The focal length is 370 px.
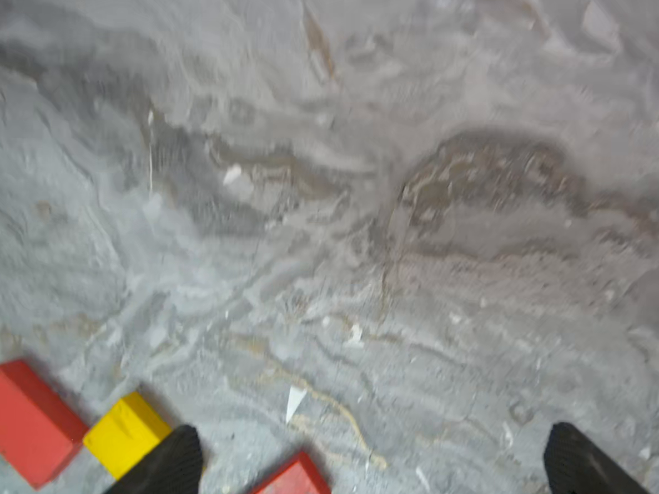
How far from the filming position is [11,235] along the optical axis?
0.251 m

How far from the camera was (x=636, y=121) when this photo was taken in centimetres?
21.4

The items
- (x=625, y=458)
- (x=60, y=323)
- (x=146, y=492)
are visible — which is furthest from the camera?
(x=60, y=323)

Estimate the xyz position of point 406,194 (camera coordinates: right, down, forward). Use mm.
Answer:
(48, -31, 226)

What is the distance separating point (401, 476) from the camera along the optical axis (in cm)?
21.3

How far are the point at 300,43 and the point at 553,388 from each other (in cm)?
25.3

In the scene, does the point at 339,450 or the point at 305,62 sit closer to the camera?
the point at 339,450

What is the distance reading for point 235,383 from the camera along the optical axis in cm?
22.8

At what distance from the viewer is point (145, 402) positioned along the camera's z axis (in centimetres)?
23.2

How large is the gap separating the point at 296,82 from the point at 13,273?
20.0cm

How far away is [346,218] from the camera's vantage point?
0.228 m

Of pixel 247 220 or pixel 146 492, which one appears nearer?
pixel 146 492

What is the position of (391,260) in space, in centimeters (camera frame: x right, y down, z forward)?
(3.8, 0.7, 22.3)

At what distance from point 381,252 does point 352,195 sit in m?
0.037

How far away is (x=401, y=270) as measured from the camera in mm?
222

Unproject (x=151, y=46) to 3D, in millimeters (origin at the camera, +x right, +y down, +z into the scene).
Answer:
(-112, -120, 252)

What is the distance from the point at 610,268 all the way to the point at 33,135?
0.365 meters

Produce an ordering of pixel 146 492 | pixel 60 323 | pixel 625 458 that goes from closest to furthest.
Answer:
1. pixel 146 492
2. pixel 625 458
3. pixel 60 323

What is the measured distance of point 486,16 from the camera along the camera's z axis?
0.230 m

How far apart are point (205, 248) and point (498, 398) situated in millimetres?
193

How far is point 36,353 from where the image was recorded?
0.243 metres

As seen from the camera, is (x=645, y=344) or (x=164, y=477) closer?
(x=164, y=477)

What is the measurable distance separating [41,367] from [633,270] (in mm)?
357
